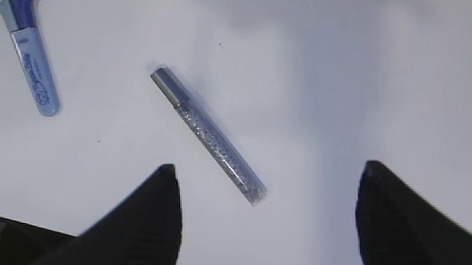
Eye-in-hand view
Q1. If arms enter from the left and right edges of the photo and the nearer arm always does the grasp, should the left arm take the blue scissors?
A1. Yes

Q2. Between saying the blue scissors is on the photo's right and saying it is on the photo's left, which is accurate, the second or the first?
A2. The second

